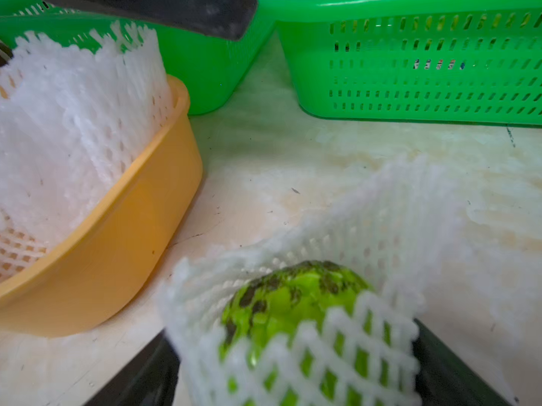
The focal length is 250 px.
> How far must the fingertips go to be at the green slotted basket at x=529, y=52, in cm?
21.0
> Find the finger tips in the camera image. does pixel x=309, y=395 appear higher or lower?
lower
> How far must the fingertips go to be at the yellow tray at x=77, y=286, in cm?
9.2
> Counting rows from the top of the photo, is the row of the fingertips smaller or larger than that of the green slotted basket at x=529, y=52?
larger
